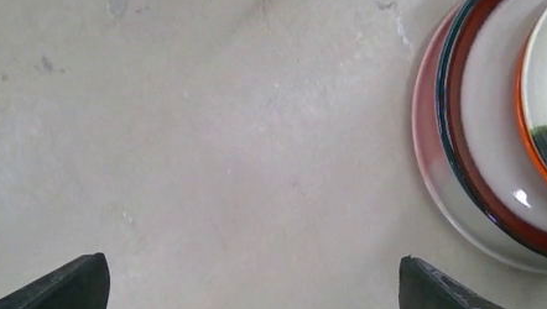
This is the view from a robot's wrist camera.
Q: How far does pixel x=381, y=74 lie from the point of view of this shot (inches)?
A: 14.3 in.
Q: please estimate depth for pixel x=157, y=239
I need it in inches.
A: 13.8 in.
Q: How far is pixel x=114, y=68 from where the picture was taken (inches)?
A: 13.9 in.
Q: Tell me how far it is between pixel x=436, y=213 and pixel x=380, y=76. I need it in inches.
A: 4.0 in.
